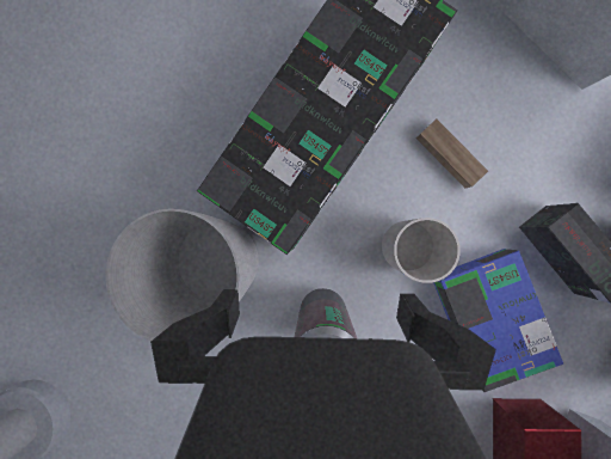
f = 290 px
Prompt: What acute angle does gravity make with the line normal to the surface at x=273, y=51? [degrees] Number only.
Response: 0

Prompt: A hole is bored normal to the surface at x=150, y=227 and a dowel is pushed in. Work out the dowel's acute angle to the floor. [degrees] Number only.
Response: 3

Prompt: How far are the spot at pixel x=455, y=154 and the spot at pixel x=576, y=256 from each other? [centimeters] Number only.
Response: 15.3

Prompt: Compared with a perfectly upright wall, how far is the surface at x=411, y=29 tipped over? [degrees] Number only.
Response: 90

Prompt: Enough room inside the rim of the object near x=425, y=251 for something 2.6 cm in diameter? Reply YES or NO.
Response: YES

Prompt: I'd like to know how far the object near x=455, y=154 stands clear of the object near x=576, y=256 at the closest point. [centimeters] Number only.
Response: 7.2

